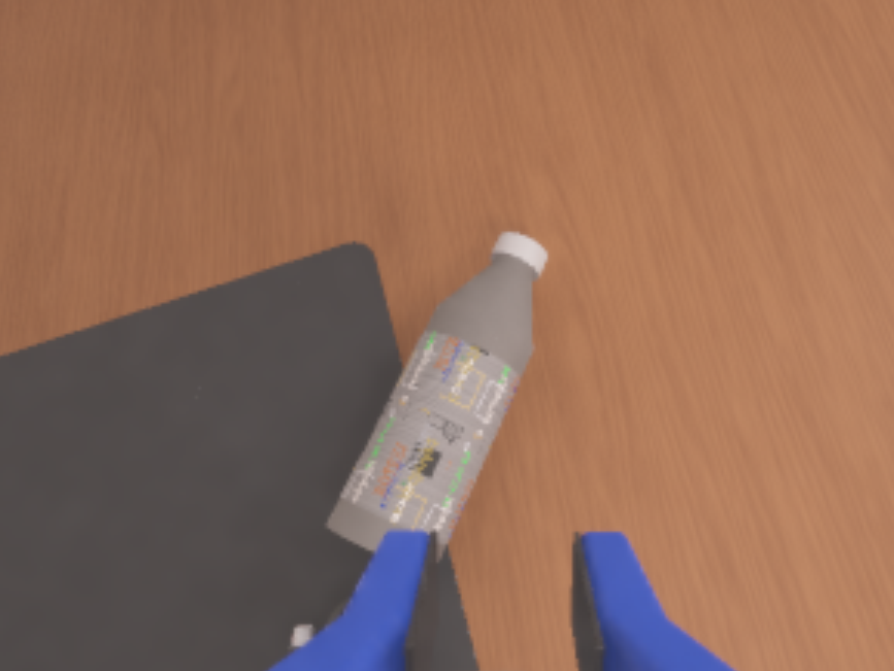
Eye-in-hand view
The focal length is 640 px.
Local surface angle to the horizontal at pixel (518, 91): 0 degrees
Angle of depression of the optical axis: 65 degrees
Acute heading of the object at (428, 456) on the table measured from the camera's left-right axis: 64 degrees
